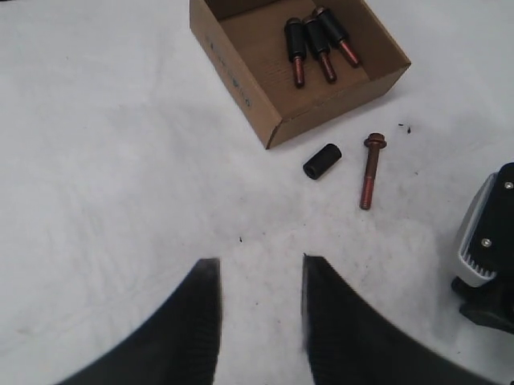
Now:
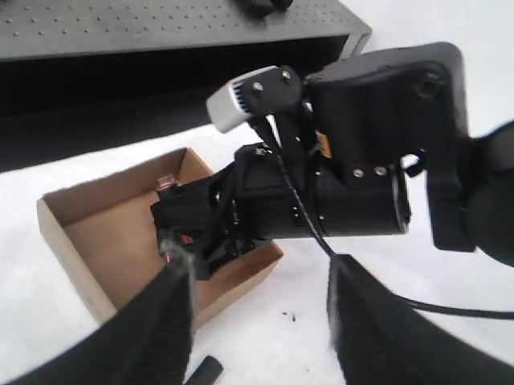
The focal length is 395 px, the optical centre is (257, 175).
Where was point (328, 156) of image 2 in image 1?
moved
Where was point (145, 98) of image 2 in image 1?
out of view
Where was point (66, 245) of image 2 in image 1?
[217, 30]
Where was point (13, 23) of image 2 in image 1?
out of view
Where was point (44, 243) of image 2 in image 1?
[194, 37]
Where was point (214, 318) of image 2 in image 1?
[336, 119]
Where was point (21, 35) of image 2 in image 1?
out of view
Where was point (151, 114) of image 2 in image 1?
out of view
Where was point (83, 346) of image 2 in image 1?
on the gripper
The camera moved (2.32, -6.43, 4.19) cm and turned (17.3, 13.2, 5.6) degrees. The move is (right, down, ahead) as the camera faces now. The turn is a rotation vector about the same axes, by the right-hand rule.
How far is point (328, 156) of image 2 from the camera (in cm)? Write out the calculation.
Same point in image 1: it moved, so can't triangulate
Estimated depth ≈ 23.2 cm
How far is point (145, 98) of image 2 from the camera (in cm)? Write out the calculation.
Same point in image 1: out of view, so can't triangulate
Estimated depth ≈ 51.0 cm
